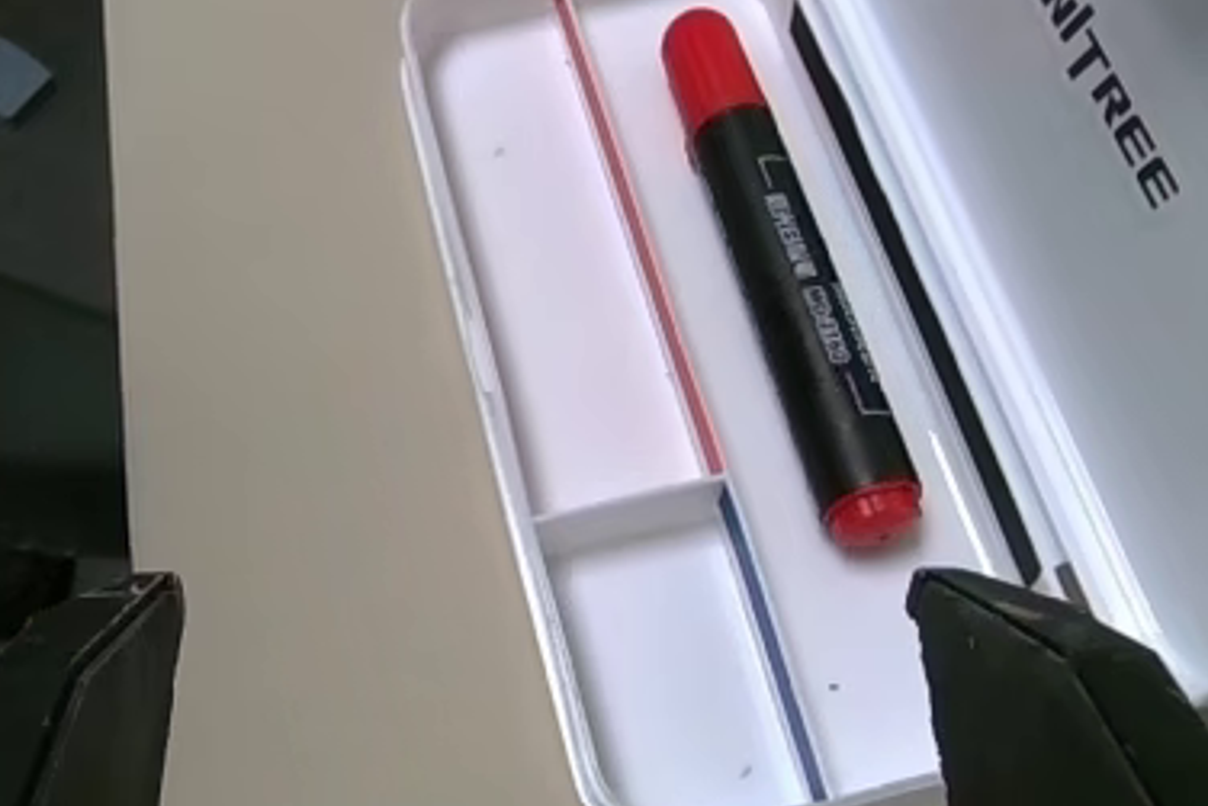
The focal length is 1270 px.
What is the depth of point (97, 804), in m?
0.10
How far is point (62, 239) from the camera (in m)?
1.19
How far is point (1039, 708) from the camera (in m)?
0.10
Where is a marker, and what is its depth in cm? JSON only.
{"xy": [791, 277], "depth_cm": 24.1}
